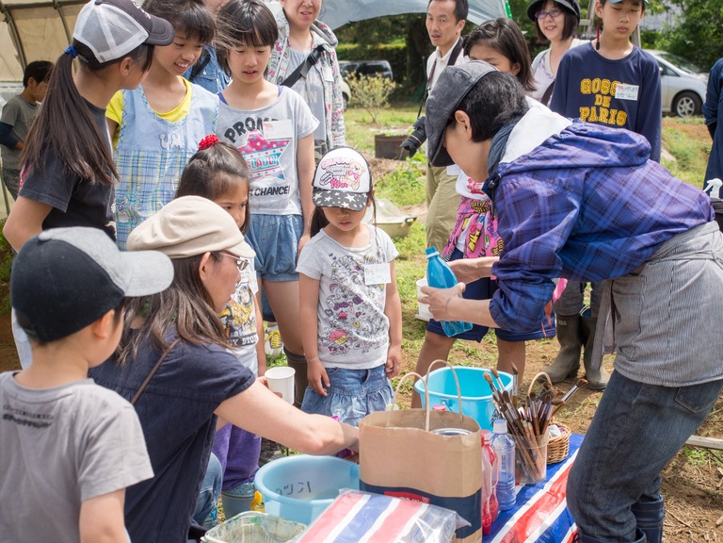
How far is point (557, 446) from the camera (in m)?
2.88
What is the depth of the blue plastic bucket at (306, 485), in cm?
251.2
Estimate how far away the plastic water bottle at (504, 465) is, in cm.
257.2
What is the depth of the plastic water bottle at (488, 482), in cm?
241.6
